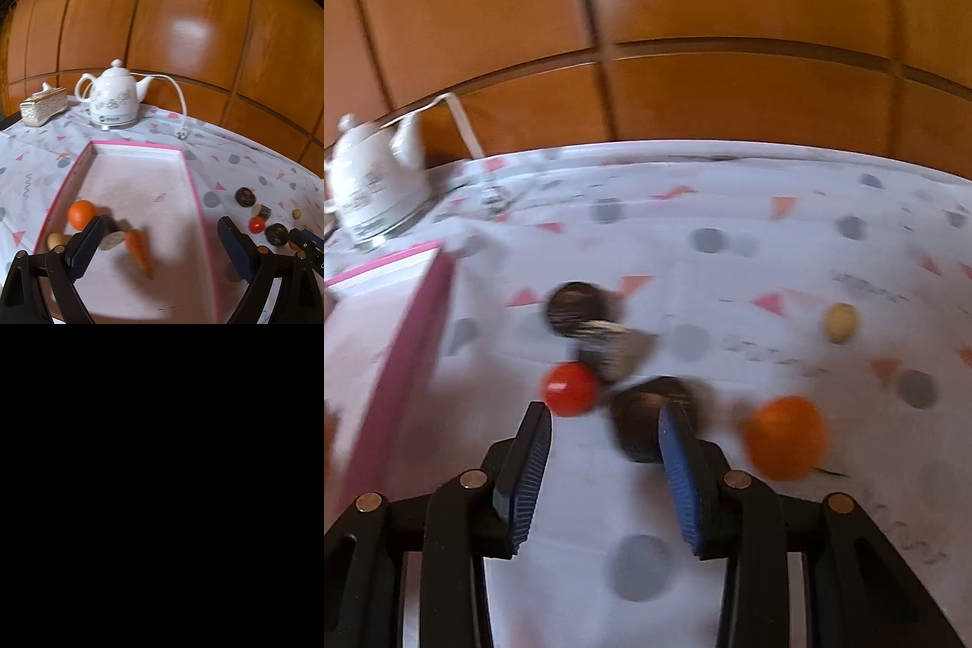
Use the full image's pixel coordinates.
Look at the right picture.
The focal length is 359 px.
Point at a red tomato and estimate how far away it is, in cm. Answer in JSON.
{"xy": [572, 388], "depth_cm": 18.3}
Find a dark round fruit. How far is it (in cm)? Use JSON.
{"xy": [642, 416], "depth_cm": 16.2}
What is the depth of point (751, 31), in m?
0.294
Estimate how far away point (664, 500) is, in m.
0.150
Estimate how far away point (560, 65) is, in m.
0.390
